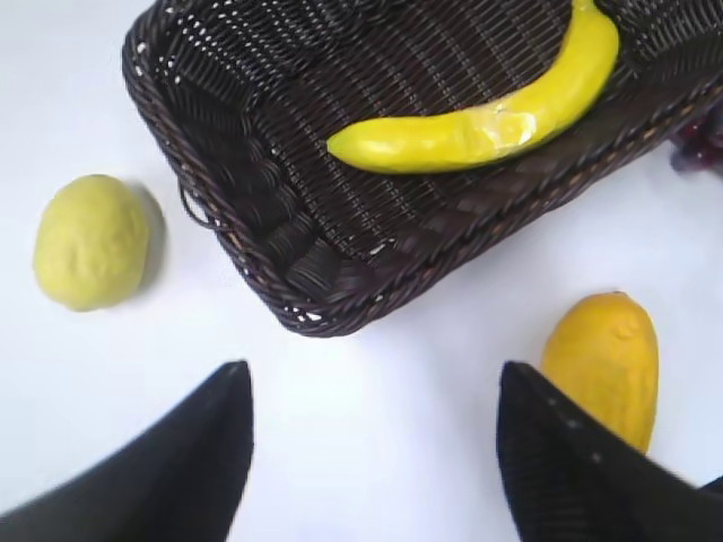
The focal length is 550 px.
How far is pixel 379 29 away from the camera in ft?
1.199

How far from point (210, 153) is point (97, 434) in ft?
0.730

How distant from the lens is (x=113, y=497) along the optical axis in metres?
0.070

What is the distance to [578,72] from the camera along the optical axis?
307mm

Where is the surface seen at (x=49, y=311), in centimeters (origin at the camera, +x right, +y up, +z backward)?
(-22.4, -3.9, -39.7)

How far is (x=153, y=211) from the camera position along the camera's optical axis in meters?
0.390

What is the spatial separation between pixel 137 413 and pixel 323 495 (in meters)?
0.140

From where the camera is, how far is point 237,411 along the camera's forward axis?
0.106 meters

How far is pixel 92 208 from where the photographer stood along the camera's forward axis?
34.0 cm

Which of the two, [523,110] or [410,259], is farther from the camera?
[523,110]

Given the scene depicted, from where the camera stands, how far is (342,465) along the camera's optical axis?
0.368m

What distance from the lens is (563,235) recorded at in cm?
35.6

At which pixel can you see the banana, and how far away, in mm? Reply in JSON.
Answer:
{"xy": [487, 120], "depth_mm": 316}

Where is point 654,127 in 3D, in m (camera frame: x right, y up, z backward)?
(0.130, 0.057, -0.250)

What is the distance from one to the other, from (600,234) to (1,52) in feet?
1.445

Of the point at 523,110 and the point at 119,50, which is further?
the point at 119,50

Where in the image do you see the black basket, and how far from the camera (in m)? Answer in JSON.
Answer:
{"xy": [260, 213], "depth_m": 0.311}

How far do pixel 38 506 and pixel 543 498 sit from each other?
0.075 m

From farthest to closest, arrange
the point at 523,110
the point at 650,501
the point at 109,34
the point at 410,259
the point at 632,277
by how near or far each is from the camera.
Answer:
the point at 109,34, the point at 632,277, the point at 523,110, the point at 410,259, the point at 650,501
